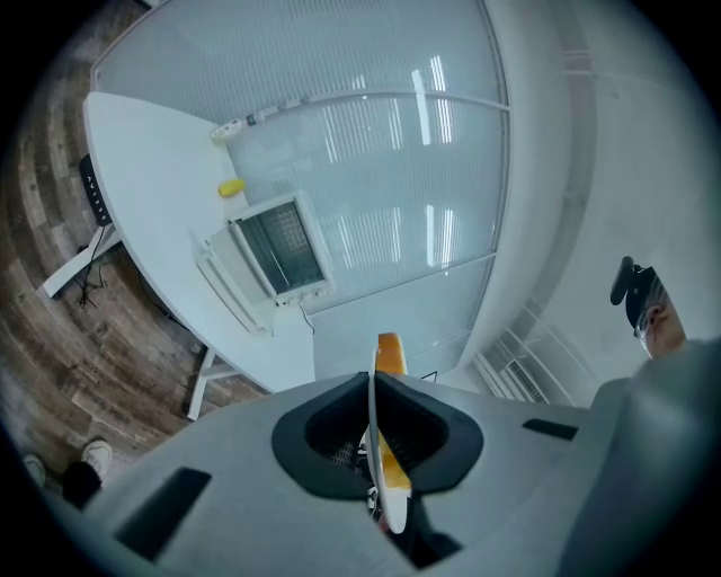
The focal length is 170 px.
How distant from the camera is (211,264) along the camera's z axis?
12.43 inches

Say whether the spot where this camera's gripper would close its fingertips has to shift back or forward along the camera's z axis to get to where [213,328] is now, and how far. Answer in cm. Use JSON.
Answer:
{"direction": "forward", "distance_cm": 20.0}

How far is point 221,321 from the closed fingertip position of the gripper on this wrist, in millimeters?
436

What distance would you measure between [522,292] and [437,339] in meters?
1.31

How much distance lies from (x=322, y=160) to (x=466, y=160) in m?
0.80

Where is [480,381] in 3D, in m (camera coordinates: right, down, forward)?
(2.072, 1.721, 2.519)

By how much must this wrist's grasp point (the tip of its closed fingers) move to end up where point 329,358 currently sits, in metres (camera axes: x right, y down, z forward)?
(-0.341, 0.601, 1.347)

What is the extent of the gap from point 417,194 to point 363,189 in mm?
297

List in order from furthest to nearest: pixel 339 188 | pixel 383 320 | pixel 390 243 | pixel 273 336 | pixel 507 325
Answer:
pixel 507 325 → pixel 383 320 → pixel 390 243 → pixel 339 188 → pixel 273 336

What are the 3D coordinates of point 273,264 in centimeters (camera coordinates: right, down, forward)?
(-39.8, -9.7, 67.2)

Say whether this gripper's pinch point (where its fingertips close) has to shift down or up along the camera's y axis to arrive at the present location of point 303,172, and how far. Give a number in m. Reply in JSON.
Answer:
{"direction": "up", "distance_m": 0.563}

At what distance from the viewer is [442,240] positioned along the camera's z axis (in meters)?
1.03

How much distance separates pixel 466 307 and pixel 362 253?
4.040 ft

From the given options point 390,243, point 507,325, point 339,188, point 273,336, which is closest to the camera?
point 273,336

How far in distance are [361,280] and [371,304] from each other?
8.94 inches

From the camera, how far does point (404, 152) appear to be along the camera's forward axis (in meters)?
0.69

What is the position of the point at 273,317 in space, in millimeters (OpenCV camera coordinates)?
(-370, 121, 624)

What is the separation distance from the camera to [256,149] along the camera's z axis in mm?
534

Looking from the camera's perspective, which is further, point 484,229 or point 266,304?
point 484,229

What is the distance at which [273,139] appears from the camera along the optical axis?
1.741 ft

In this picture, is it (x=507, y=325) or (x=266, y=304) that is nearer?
(x=266, y=304)

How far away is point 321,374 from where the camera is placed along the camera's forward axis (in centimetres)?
159.1

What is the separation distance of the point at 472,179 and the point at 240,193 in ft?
4.00

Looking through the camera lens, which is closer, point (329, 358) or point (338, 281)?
point (338, 281)

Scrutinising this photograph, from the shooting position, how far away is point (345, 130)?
584mm

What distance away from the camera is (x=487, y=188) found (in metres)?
0.88

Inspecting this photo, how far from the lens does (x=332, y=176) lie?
692 millimetres
